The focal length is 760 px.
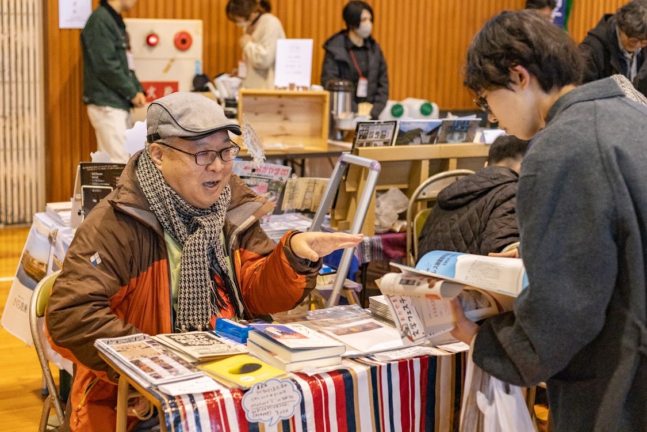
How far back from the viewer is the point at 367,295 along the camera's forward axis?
4027 mm

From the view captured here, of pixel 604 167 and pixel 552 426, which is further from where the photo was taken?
pixel 552 426

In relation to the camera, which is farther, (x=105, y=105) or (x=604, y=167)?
(x=105, y=105)

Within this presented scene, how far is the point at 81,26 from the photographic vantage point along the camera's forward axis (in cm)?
685

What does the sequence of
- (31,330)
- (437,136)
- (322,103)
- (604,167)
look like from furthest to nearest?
(322,103), (437,136), (31,330), (604,167)

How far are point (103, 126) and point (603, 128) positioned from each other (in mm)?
5452

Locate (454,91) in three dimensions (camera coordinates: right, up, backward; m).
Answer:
(1.61, 1.52, -9.32)

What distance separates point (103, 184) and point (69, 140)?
165 inches

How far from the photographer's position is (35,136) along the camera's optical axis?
6832mm

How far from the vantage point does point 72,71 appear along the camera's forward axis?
696cm

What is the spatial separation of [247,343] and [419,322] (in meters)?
0.44

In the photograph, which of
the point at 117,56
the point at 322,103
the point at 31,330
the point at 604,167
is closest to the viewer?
the point at 604,167

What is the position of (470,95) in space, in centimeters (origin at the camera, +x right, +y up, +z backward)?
(182, 149, -941)

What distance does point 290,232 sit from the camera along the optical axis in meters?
2.26

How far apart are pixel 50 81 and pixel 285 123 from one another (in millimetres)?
2889

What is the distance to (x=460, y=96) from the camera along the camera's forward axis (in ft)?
30.7

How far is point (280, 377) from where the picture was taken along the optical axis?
64.9 inches

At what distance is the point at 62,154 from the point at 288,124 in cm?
286

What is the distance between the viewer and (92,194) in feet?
10.2

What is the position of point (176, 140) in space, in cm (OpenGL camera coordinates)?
(-43, 22, -220)

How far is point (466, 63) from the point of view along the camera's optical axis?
1.62m

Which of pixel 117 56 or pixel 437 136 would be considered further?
pixel 117 56

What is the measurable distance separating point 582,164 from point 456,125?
2983 millimetres
